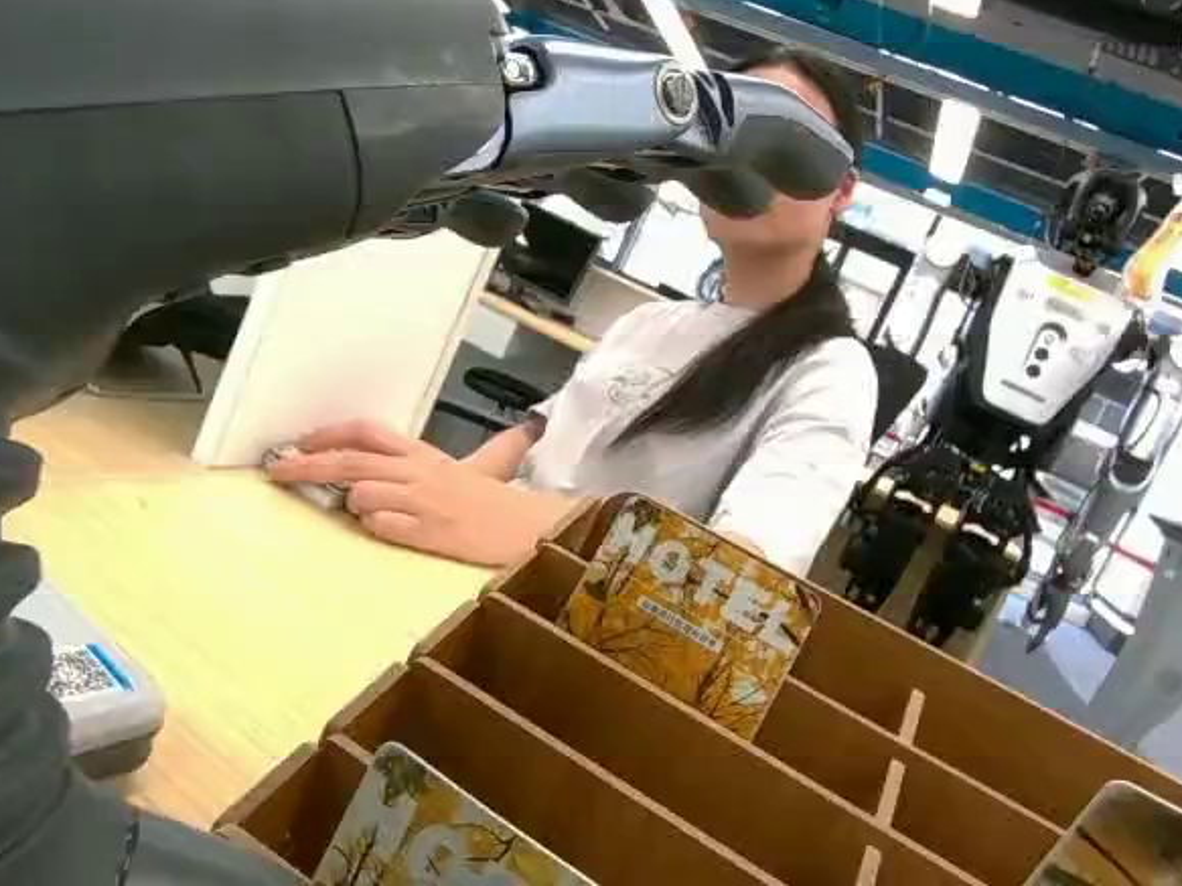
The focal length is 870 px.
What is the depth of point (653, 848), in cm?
16.4
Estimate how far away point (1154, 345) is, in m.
1.768
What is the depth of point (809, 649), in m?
0.225
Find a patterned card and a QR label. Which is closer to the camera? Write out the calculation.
Patterned card: pixel (680, 607), depth ~ 20.9 cm
QR label: pixel (84, 678), depth ~ 23.8 cm
Compare the depths: 20.9 < 23.8
Answer: patterned card
